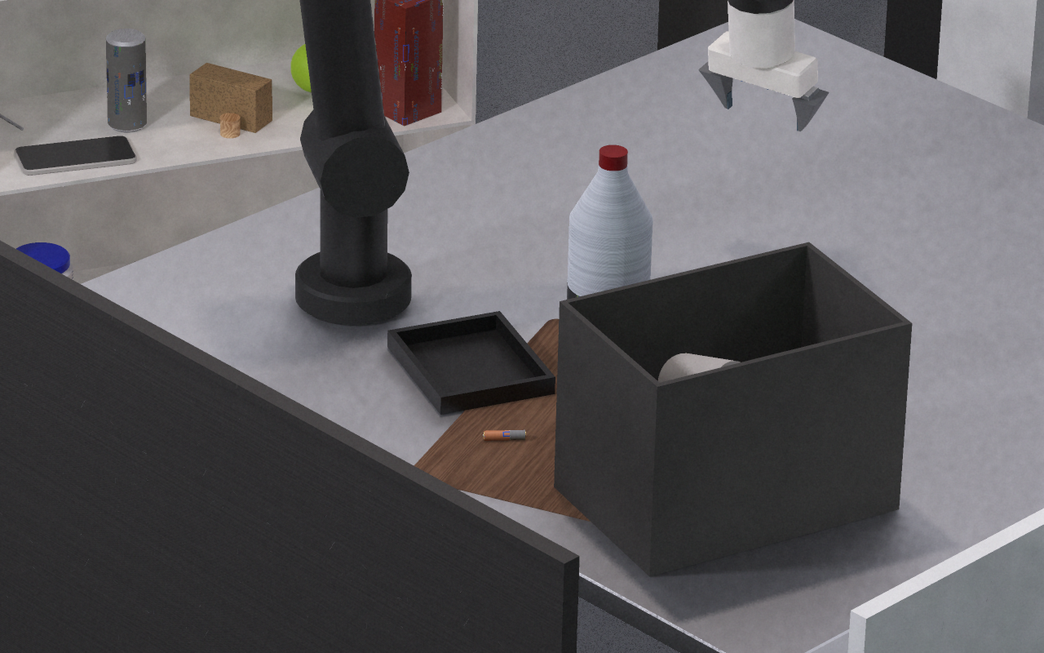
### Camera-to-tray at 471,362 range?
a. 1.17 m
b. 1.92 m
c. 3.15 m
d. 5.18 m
d

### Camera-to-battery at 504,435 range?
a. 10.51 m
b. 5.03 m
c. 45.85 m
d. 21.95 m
b

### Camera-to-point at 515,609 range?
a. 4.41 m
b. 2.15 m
a

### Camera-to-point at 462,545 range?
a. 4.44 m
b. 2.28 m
a

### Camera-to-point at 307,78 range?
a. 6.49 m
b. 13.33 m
a

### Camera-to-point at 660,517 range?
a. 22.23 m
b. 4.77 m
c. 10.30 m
b

